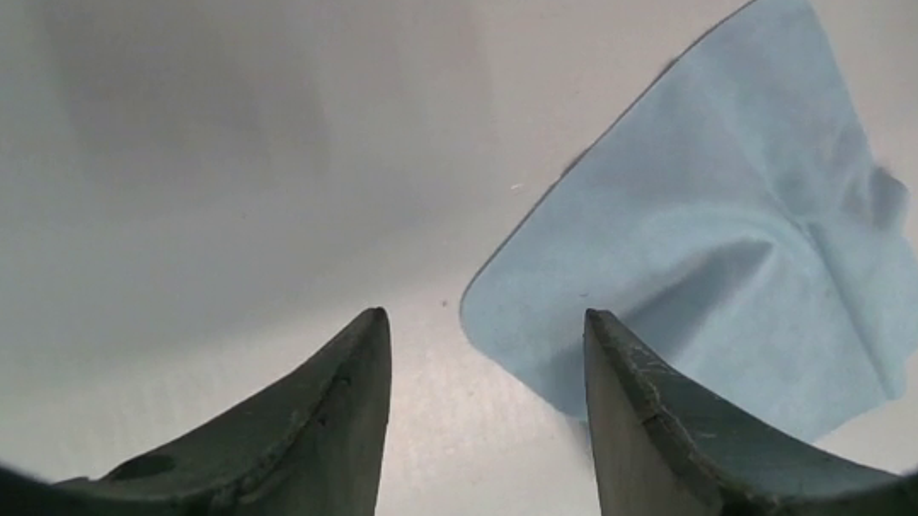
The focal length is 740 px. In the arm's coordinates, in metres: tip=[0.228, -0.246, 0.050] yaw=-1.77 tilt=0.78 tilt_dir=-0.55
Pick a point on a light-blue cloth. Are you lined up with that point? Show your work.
Light-blue cloth: pixel (714, 229)
Going straight down, the gripper lands at: (434, 284)
Gap right in the image ≈ 0.084 m
Gap up in the image ≈ 0.011 m
Image right, in the arm's axes = (cos(yaw), sin(yaw)) = (cos(-1.77), sin(-1.77)) = (-0.198, -0.980)
Image up, in the arm's axes = (-sin(yaw), cos(yaw)) = (0.980, -0.198)
Move = gap right * image right + gap up * image up = 0.084 * (-0.198, -0.980) + 0.011 * (0.980, -0.198) = (-0.006, -0.084) m
New position = tip + move = (0.228, -0.246) + (-0.006, -0.084) = (0.222, -0.330) m
Distance to move = sqrt((-0.006)^2 + (-0.084)^2) = 0.084 m
Lined up (within 0.02 m)? 0.084 >= 0.02, so no
